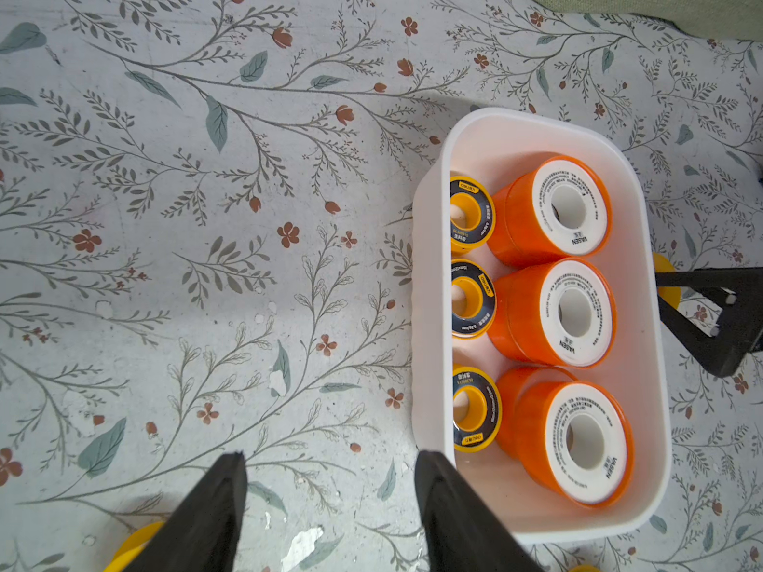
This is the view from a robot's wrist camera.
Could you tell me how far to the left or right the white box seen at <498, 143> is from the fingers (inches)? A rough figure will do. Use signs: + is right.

+5

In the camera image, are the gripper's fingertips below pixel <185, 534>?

No

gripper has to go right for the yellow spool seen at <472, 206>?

Yes

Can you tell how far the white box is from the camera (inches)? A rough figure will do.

9

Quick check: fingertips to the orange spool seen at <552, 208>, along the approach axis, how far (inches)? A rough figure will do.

7

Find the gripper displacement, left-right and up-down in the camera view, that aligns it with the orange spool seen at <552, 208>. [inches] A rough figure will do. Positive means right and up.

[+6, +1]

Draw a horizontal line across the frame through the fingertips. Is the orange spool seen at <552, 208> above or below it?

Above

